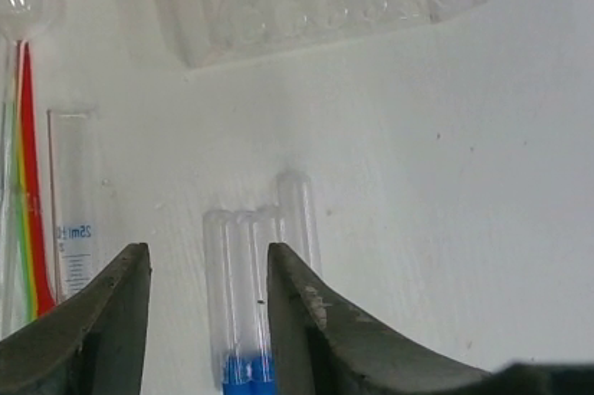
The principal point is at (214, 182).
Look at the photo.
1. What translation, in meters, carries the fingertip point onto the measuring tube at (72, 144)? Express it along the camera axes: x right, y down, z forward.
[-0.058, -0.036, 0.090]
